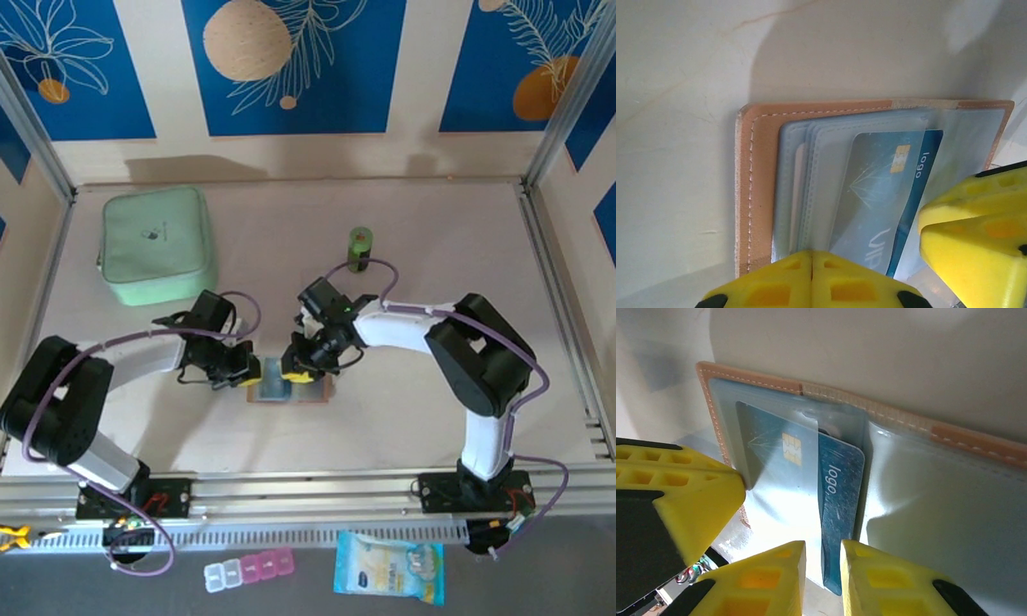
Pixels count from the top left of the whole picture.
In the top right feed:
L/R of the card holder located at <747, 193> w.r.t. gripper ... left
